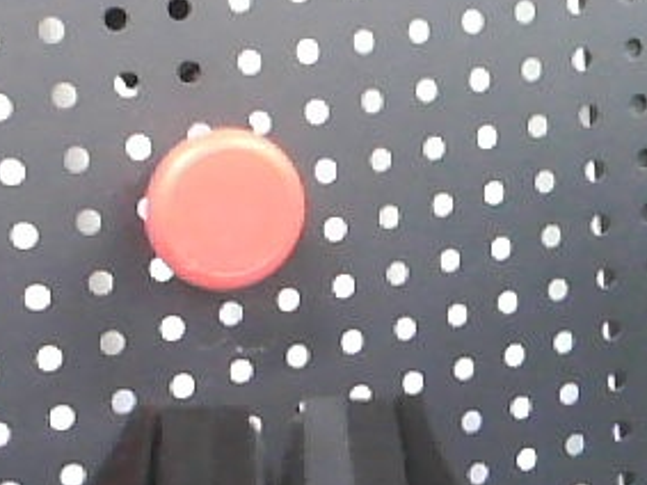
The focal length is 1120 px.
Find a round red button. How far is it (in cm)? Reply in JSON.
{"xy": [225, 195], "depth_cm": 26.8}
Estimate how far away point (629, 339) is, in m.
0.329
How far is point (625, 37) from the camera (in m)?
0.315
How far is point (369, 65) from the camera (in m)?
0.293
